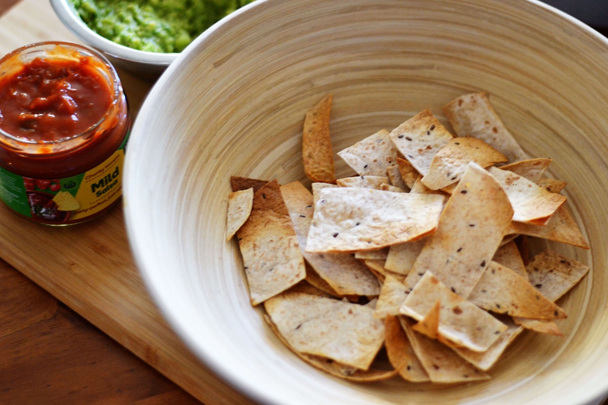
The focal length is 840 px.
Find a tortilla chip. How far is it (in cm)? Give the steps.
Pixel: (370, 218)
Edges: (310, 227), (440, 211)
Size in pixels = sqrt((440 - 310)**2 + (227 - 211)**2) = 131 px
True size ~ 7.3 cm
Distance from the camera = focal length * true size / size in pixels = 840 * 7.3 / 131 = 46.8 cm
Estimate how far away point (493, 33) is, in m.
0.514
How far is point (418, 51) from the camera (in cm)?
52.8
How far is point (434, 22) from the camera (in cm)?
51.7
